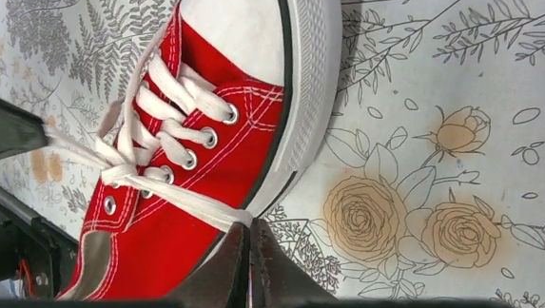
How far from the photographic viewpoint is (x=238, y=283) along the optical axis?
87 millimetres

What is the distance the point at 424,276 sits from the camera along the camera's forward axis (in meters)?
0.170

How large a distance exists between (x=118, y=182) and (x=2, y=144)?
91 millimetres

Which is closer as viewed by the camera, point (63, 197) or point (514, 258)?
point (514, 258)

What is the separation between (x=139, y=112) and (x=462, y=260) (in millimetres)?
155

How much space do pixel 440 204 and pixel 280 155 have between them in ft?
0.220

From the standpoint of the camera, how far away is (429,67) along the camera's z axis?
0.530ft

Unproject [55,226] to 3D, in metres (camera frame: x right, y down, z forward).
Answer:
(-0.224, 0.075, 0.408)

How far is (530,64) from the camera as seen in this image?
0.141 meters

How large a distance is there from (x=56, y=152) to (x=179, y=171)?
0.245m

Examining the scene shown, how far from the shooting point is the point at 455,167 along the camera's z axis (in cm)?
15.9

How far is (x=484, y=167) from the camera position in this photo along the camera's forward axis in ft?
0.500

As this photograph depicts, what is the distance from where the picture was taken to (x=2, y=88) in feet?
1.473

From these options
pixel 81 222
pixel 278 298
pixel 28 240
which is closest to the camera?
pixel 278 298

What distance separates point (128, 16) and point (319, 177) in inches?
7.12

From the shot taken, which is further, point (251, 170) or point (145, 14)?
point (145, 14)

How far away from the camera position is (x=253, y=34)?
17.1 cm

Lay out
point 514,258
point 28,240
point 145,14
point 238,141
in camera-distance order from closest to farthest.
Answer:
point 514,258 < point 238,141 < point 145,14 < point 28,240

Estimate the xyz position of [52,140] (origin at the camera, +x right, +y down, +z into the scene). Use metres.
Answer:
(-0.131, -0.008, 0.238)

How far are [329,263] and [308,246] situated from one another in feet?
0.044

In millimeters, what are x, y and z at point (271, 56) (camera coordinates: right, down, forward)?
(-1, -40, 170)

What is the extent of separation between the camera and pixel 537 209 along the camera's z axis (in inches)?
5.63
